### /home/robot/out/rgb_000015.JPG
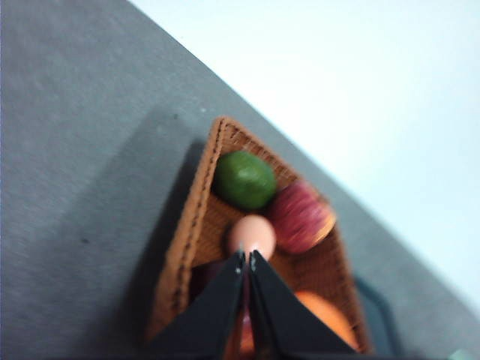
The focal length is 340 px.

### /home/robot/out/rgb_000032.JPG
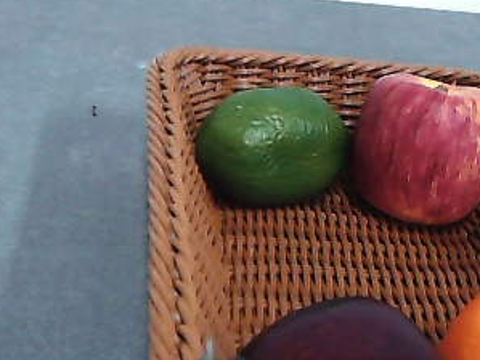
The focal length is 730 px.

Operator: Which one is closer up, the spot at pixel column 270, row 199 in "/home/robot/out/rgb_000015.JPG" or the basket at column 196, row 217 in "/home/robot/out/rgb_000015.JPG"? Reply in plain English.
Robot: The basket at column 196, row 217 in "/home/robot/out/rgb_000015.JPG" is nearer.
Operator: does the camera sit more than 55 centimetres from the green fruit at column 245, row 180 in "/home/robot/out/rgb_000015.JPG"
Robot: no
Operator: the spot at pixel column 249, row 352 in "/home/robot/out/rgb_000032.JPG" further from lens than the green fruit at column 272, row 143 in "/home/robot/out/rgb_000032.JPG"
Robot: no
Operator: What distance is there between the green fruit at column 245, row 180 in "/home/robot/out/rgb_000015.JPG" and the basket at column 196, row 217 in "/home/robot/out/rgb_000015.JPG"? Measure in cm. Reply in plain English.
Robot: Best guess: 12.4 centimetres.
